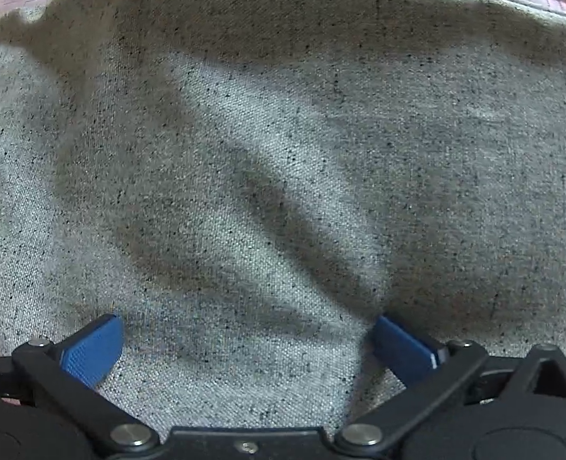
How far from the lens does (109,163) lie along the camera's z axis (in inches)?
6.44

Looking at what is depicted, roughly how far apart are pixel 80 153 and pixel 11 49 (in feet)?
0.30

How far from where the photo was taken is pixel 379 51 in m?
0.15

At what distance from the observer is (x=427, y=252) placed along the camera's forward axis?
5.38 inches

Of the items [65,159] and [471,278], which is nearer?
[471,278]

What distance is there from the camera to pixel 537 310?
0.12 meters

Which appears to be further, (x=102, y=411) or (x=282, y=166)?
(x=282, y=166)

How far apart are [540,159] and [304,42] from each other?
0.11 meters

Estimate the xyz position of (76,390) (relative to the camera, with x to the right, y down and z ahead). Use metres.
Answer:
(-0.042, 0.034, 0.068)

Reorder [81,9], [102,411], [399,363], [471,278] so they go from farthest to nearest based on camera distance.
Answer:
[81,9] > [471,278] > [399,363] > [102,411]

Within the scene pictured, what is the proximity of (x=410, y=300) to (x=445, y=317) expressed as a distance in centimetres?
1.5

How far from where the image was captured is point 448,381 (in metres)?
0.08

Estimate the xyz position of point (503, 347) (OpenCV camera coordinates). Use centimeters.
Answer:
(8.4, 4.4, 12.7)

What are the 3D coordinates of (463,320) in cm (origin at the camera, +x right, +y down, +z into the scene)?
(6.7, 3.3, 13.2)

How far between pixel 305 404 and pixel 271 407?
0.01m

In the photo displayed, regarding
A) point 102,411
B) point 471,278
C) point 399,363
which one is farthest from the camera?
point 471,278

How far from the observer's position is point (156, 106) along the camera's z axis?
162 mm

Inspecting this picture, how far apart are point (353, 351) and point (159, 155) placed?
0.11m

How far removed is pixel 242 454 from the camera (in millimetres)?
58

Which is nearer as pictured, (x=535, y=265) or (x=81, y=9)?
(x=535, y=265)

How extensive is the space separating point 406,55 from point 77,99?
0.506ft

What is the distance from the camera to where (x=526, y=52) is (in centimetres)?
13.6

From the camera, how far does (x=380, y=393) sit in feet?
0.43
